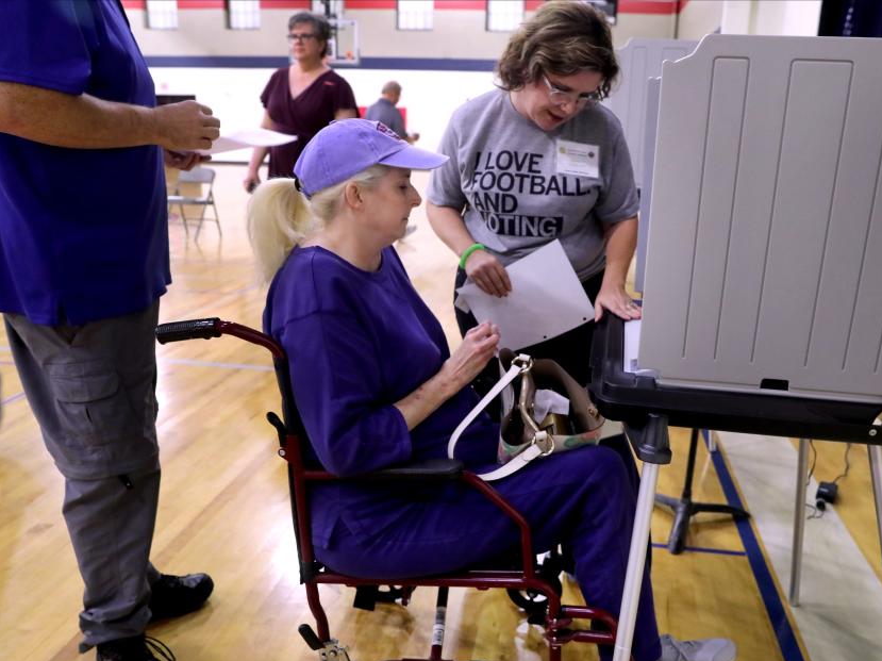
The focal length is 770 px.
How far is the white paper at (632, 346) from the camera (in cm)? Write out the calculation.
Opposite edges: (633, 320), (630, 373)
True span ≈ 8.6 cm
Span in the image = √((633 − 630)² + (373 − 320)²) = 53 px
Depth = focal length × true span ÷ span in the image = 770 × 8.6 ÷ 53 = 124.9 cm
